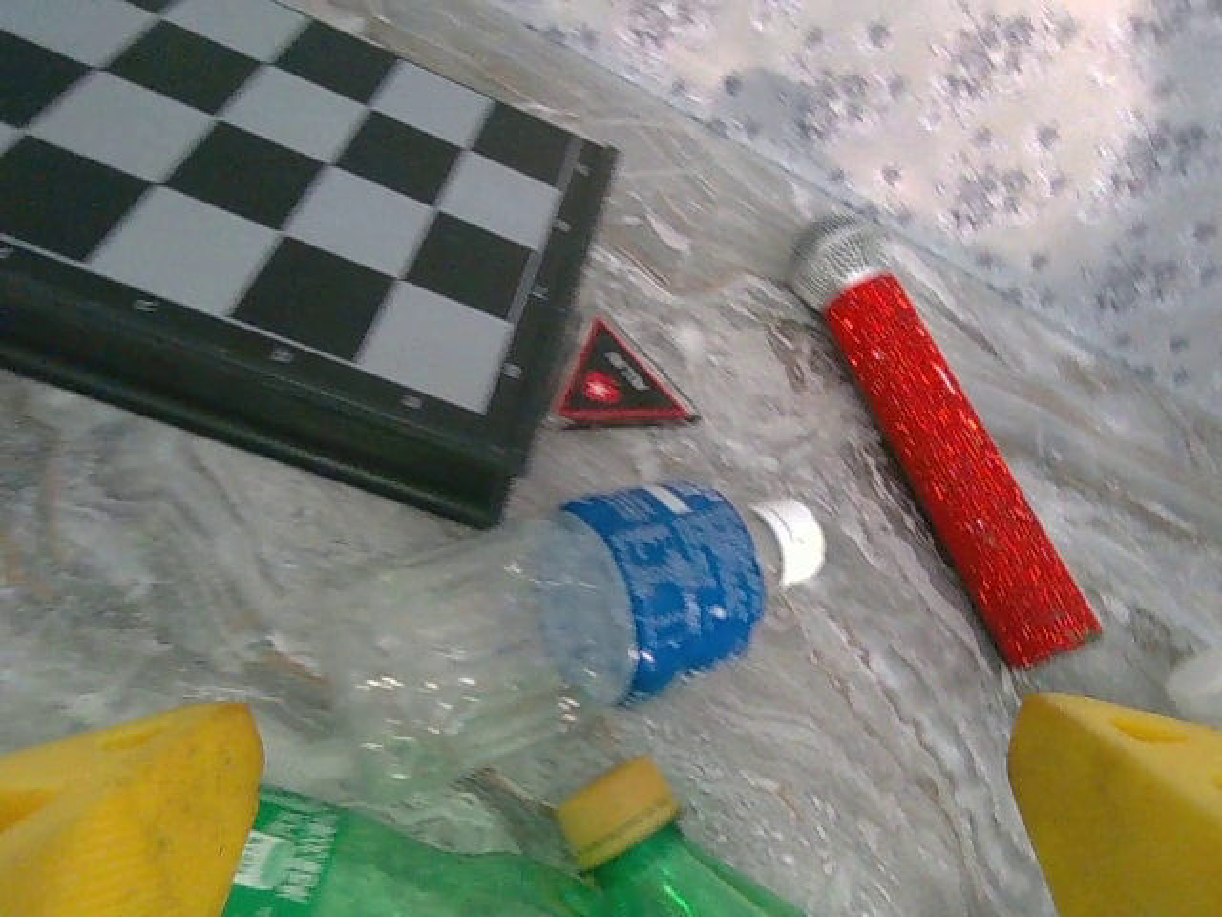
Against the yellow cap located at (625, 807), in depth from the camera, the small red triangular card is farther.
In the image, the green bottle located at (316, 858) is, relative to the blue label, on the left.
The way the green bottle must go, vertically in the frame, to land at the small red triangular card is up.
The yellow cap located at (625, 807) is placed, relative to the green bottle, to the right in this shot.
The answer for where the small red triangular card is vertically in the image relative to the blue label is up.
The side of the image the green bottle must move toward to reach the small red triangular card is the right.
